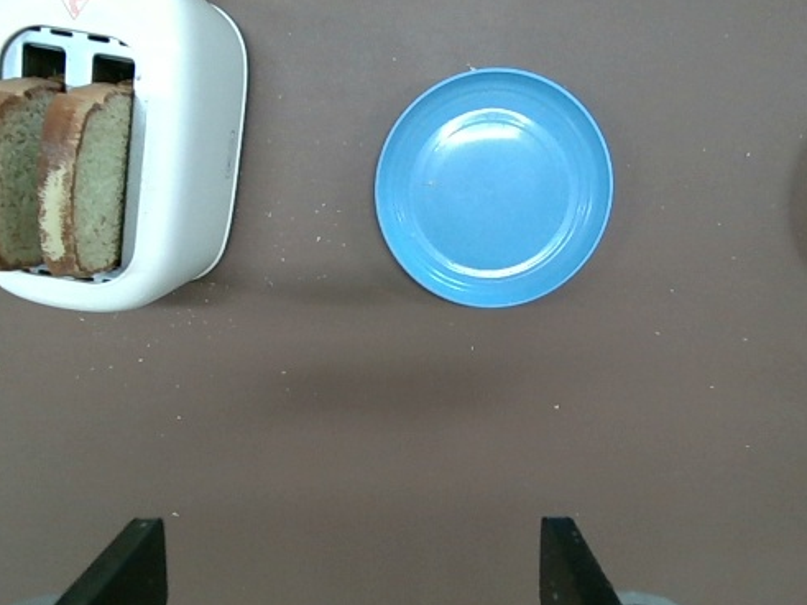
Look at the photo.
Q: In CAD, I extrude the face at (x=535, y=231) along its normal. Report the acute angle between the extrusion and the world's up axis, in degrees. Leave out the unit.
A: 4
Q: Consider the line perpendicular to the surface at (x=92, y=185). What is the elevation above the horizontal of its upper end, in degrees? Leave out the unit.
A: 4
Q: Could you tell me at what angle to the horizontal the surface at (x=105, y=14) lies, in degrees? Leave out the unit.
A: 5
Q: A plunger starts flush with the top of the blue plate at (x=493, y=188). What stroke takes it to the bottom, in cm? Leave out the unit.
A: 2
